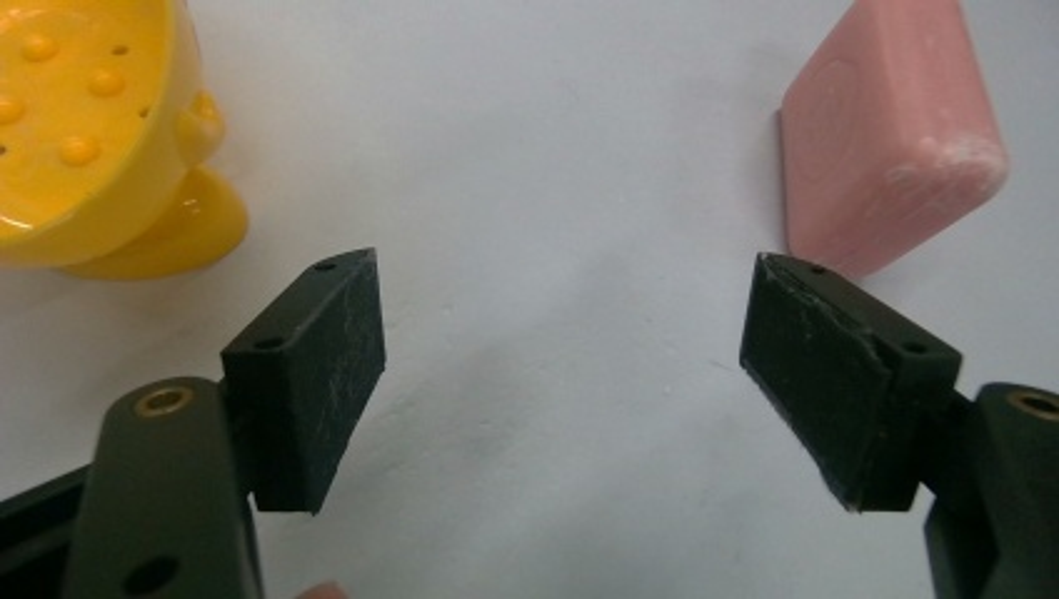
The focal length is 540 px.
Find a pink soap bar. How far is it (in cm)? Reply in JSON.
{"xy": [895, 158], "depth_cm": 13.0}
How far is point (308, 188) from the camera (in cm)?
15.8
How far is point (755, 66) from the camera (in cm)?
21.1
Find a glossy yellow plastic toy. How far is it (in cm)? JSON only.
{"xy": [118, 210], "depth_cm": 9.5}
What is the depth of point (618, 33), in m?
0.207
